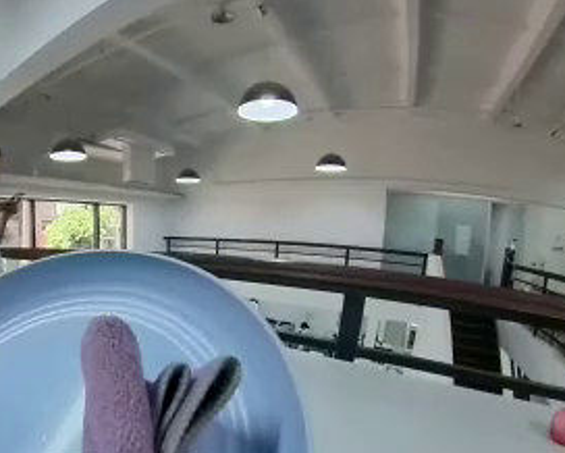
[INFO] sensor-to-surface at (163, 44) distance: 12.5ft.
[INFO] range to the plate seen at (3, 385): 0.4ft.
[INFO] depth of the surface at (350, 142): 21.3ft.
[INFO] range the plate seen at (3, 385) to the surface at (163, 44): 15.1ft.
